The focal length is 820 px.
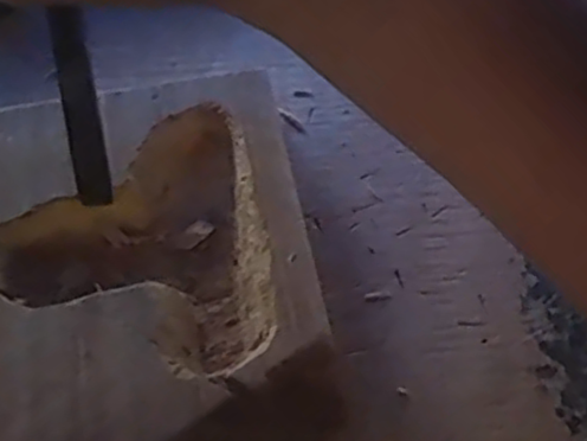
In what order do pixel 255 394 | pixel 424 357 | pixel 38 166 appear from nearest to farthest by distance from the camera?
pixel 255 394 < pixel 424 357 < pixel 38 166

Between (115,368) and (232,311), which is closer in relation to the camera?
(115,368)

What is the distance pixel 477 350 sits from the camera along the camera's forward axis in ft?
0.756

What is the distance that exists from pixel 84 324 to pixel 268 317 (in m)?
0.048

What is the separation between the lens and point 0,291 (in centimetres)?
23.7

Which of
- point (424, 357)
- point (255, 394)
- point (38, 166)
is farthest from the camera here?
point (38, 166)

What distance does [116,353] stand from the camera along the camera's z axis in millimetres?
217

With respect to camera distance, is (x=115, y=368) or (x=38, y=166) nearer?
(x=115, y=368)

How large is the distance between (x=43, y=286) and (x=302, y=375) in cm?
8.6

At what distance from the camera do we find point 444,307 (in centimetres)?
24.1

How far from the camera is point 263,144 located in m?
0.260

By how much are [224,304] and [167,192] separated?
0.149ft

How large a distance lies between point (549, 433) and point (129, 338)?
0.113m

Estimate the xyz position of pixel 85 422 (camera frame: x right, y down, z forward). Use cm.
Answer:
(-5.0, 4.9, 20.6)

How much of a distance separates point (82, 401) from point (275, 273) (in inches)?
2.30

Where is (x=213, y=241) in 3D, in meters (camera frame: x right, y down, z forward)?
(-0.024, 0.006, 0.254)

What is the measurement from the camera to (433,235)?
0.258 m

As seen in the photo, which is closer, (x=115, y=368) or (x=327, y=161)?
(x=115, y=368)

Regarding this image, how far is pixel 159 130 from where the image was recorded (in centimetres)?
26.7

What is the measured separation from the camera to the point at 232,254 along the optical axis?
0.250 meters

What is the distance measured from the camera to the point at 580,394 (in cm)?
21.7

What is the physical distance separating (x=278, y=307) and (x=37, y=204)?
3.26 inches

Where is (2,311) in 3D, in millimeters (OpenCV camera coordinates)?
(-77, 24, 230)
